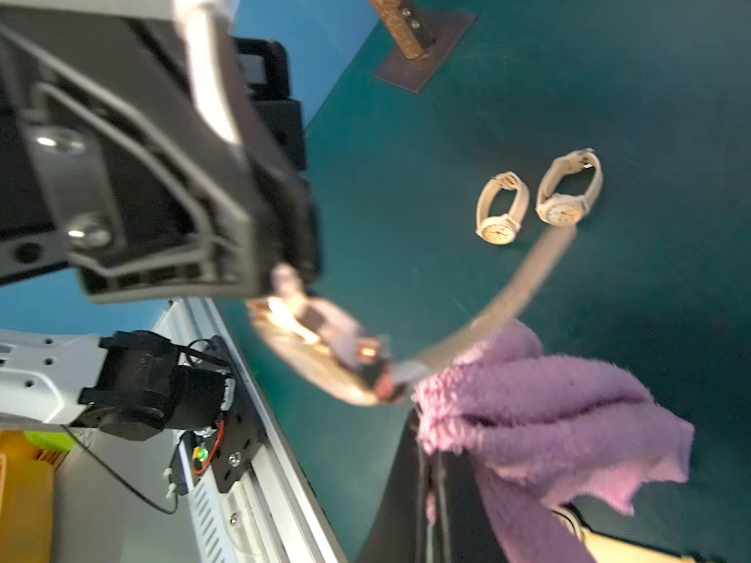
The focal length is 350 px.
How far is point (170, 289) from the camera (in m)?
0.081
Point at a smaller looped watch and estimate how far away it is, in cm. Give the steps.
Location: (498, 230)
Endpoints: (489, 242), (513, 172)
Apparent size = sqrt((513 - 489)**2 + (242 - 172)**2) = 74 px
Real size ~ 7.3 cm
Depth = focal length * real size / apparent size = 350 * 7.3 / 74 = 34.5 cm
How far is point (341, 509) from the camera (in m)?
0.311
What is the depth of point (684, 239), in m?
0.266
